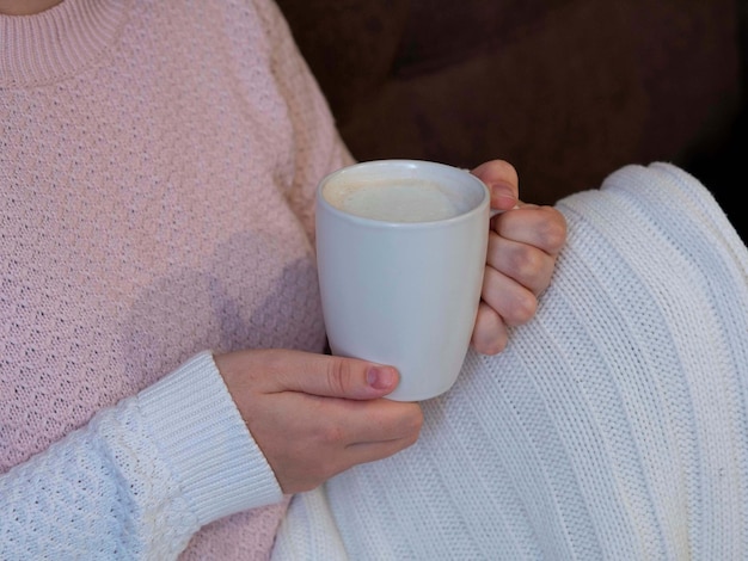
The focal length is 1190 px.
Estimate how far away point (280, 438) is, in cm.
63.4
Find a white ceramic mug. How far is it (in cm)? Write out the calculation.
Position in the image: (402, 267)
Edges: (394, 160), (414, 399)
Size in pixels = sqrt((414 - 394)^2 + (399 - 160)^2) = 240 px
True size: about 11.8 cm
Distance = focal length * true size / size in pixels = 1190 * 11.8 / 240 = 58.5 cm
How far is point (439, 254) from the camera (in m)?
0.56
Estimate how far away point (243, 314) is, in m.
0.73
